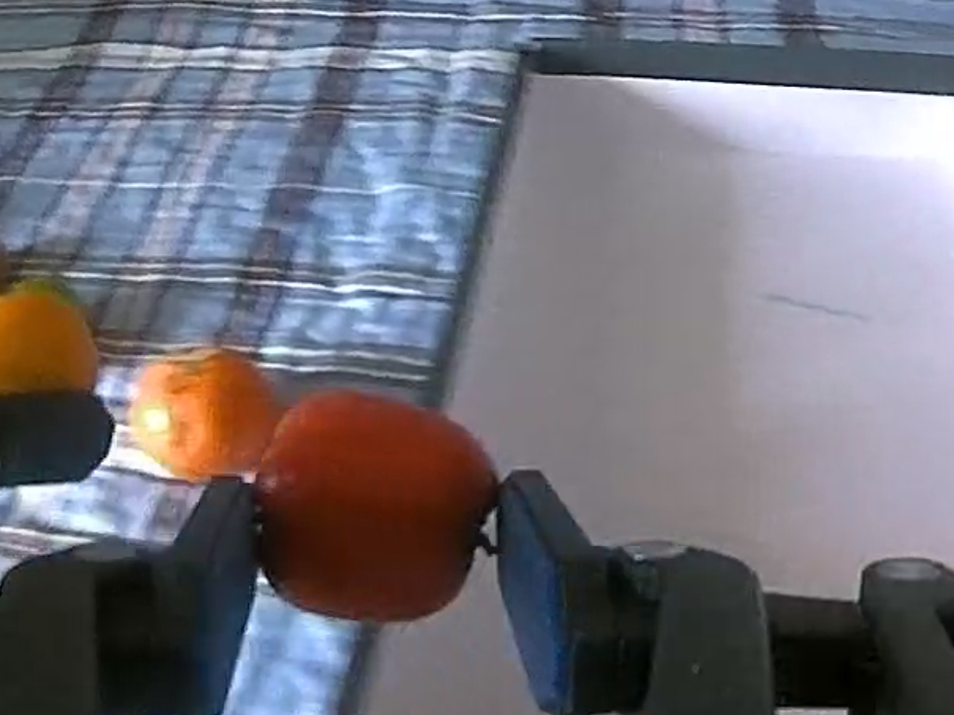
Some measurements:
From the camera's view, which side of the orange-yellow fruit @ (205,411) should I push, right or left, to slide it toward the red fruit @ (371,496)?
Answer:
Left
Of the orange-yellow fruit @ (205,411) and the red fruit @ (371,496), is the red fruit @ (371,496) the one that isn't nearer the camera?
Answer:
No
If a detector's box slid from the red fruit @ (371,496) onto the orange-yellow fruit @ (205,411) by mistake, did it slide right or left?
Answer:
Left
